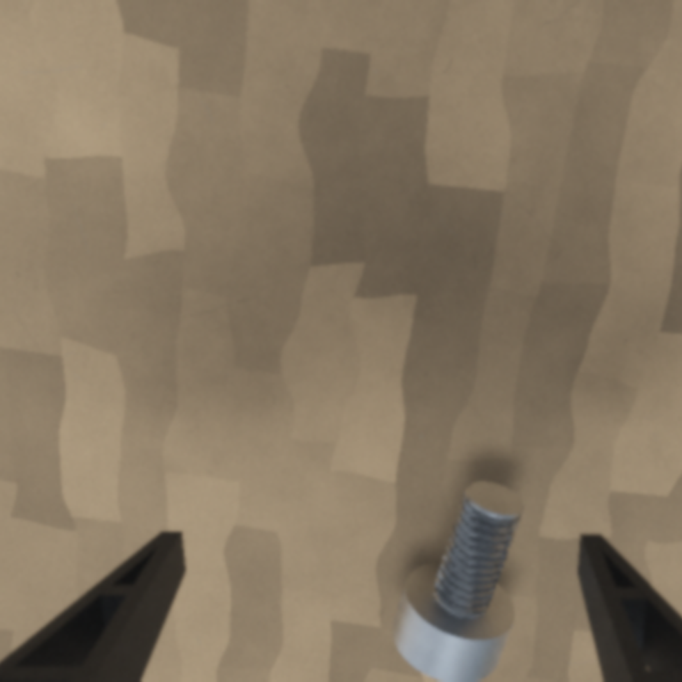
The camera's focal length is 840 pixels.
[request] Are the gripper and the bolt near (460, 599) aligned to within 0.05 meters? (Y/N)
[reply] Y
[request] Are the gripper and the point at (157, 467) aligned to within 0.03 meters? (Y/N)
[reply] N
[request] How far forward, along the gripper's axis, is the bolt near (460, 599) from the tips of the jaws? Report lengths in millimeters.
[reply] Roughly 31 millimeters ahead of the tips.
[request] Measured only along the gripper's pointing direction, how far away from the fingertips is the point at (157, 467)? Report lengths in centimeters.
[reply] About 5.1 centimeters, forward only.
